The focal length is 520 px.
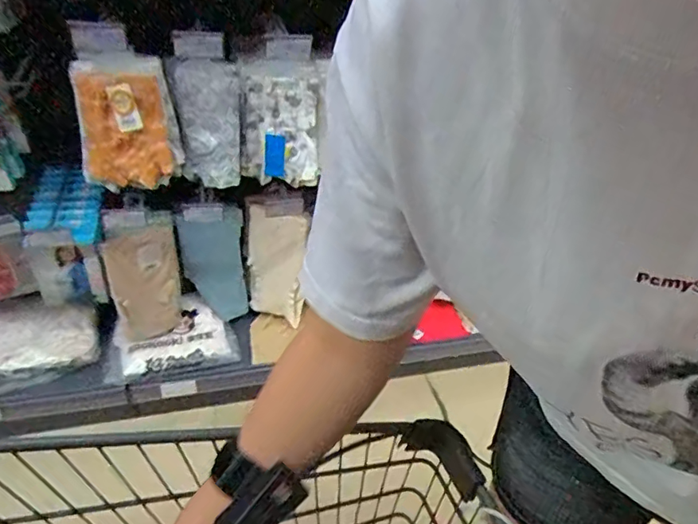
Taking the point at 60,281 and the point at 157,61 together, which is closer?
the point at 157,61

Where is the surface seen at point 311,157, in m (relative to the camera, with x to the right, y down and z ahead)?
(-0.078, -0.217, 1.072)

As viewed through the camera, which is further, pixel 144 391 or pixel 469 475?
pixel 144 391

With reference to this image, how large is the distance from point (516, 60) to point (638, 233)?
8.7 cm

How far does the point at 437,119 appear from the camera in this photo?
0.805ft

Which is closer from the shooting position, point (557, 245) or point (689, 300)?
point (689, 300)

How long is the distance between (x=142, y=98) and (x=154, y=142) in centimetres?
8.8

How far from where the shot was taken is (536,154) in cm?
22.3

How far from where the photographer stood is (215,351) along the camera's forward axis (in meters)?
1.319

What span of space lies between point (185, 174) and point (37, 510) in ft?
2.381

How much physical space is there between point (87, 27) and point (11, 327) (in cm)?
73.0

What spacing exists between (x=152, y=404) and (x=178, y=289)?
30.0 centimetres

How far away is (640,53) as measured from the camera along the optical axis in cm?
17.9

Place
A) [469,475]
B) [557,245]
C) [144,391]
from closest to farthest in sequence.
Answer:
[557,245], [469,475], [144,391]

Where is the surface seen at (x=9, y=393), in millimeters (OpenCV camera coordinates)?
(-764, 295, 1164)

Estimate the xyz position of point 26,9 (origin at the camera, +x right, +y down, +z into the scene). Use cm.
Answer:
(-60.3, -47.2, 96.6)

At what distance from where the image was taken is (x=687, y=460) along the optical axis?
1.000ft

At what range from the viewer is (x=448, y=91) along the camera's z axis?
0.783 ft

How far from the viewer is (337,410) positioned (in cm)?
40.6

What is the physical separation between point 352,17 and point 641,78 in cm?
14.6

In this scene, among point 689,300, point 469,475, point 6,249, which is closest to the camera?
point 689,300

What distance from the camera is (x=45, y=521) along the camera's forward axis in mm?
499

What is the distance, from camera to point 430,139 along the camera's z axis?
25.2 cm
